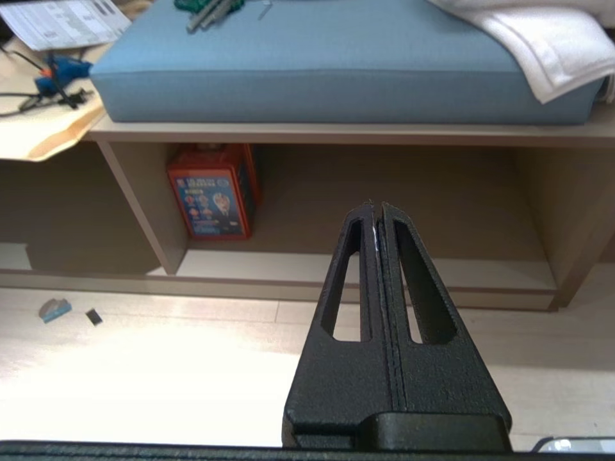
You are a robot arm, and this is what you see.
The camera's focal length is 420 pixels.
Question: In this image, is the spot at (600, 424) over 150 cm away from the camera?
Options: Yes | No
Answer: No

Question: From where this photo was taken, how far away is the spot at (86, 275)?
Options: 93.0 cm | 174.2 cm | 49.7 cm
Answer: 93.0 cm

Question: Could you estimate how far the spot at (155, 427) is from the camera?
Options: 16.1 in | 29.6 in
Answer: 29.6 in

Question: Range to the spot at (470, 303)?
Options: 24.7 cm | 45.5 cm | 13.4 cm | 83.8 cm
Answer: 83.8 cm

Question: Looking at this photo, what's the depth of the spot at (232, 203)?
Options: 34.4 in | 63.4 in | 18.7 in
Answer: 34.4 in

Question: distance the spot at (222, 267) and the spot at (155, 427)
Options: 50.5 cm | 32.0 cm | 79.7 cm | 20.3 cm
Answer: 32.0 cm

